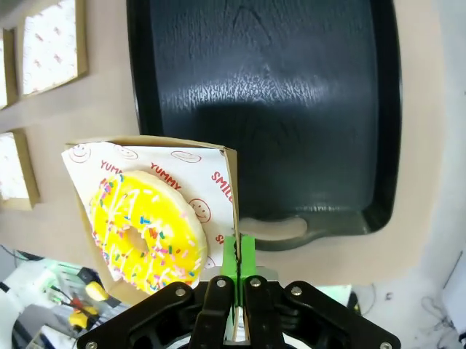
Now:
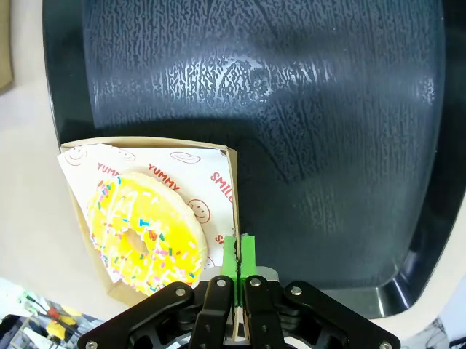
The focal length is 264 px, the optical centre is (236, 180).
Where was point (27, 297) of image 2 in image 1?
[51, 286]
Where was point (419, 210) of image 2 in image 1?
[373, 146]
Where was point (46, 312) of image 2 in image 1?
[70, 300]
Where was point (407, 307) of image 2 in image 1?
[382, 225]
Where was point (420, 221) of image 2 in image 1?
[376, 154]
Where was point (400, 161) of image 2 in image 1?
[351, 111]
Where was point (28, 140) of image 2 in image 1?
[98, 115]
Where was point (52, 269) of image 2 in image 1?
hidden
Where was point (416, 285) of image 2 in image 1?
[384, 204]
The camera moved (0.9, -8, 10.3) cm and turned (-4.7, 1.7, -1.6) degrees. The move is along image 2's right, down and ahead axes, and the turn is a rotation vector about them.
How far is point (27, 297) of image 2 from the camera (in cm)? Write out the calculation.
Match in image 1: (51, 286)
Lens distortion: too large to triangulate
Estimated depth ≈ 55.7 cm
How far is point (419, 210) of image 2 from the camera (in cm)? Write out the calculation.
Match in image 1: (373, 146)
Lens distortion: too large to triangulate
Estimated depth ≈ 16.7 cm
